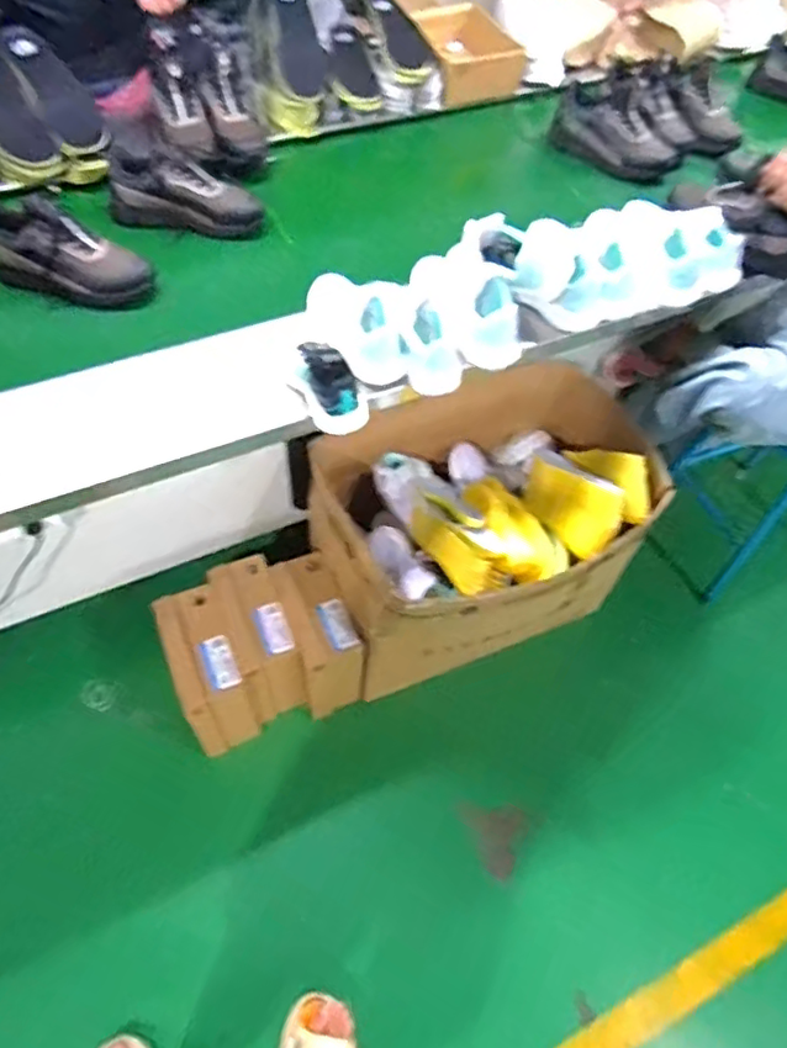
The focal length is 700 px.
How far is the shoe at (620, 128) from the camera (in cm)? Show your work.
Edge pixels: (558, 101), (679, 159)
Actual size across the view ≈ 31.5 cm
Size in pixels = √((679 − 558)² + (159 − 101)²) = 134 px
Distance = focal length × actual size ÷ size in pixels = 700 × 31.5 ÷ 134 = 164.6 cm
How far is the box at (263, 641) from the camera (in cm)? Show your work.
Edge pixels: (231, 562), (290, 710)
Actual size across the view ≈ 34.9 cm
Size in pixels = √((290 − 231)² + (710 − 562)²) = 159 px
Distance = focal length × actual size ÷ size in pixels = 700 × 34.9 ÷ 159 = 153.6 cm
